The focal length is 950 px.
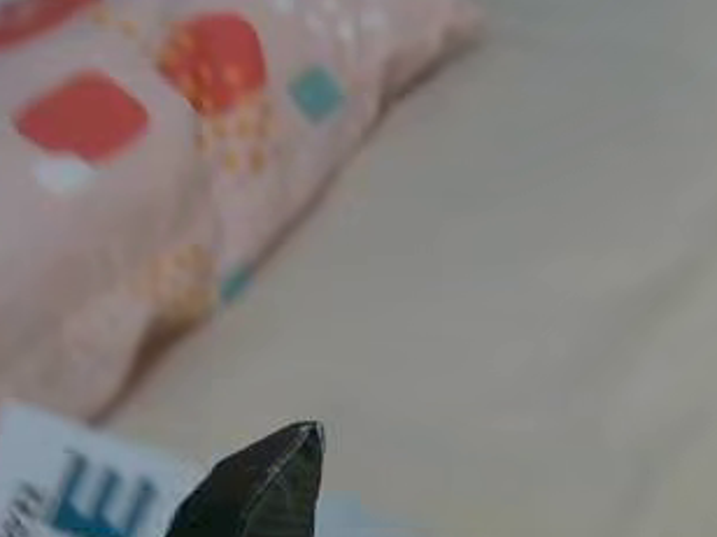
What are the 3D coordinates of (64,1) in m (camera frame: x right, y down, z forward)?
(-0.153, -0.141, 0.550)

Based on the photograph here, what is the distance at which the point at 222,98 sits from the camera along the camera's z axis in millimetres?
522

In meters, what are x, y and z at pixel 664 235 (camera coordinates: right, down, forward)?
(0.141, -0.015, 0.431)

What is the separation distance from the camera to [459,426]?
1.190 feet

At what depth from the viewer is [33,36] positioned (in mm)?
520

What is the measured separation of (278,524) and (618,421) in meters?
0.269

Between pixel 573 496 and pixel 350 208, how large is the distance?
253 millimetres

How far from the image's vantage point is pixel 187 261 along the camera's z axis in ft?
1.579

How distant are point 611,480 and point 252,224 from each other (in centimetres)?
25.8

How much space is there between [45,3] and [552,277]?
12.42 inches

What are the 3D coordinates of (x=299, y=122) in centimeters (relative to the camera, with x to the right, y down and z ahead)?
(-3.2, -8.1, 55.3)

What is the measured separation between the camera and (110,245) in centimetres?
45.4

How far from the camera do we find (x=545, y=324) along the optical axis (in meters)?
0.400

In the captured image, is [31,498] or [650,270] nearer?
[31,498]

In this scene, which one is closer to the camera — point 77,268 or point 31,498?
point 31,498

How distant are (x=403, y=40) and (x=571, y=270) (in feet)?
0.840

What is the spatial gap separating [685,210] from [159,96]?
26.5 centimetres

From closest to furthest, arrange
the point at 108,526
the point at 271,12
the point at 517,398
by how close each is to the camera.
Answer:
the point at 108,526 < the point at 517,398 < the point at 271,12

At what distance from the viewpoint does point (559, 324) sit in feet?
1.305

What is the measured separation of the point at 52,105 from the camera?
0.477 meters

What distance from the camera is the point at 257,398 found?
0.415 meters

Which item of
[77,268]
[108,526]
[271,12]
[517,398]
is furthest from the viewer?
[271,12]
